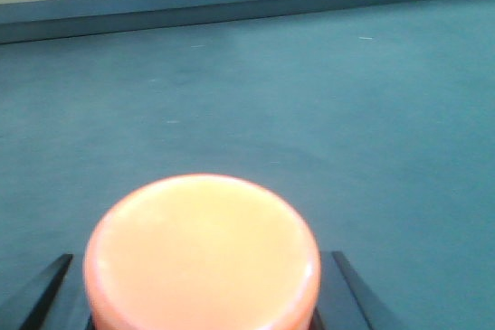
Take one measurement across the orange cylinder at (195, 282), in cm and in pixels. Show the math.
True size ≈ 4.6 cm
Edge pixels: (85, 282), (318, 282)
Size in the image = 318 - 85 = 233 px
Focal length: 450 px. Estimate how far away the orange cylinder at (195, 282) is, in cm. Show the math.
Depth = focal length × true size / size in the image = 450 × 4.6 / 233 = 8.9 cm
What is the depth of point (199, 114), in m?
0.702
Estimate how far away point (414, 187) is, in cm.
57.8
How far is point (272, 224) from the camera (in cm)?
9.9
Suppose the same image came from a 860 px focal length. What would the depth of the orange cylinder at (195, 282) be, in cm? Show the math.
Depth = focal length × true size / size in the image = 860 × 4.6 / 233 = 17.0 cm
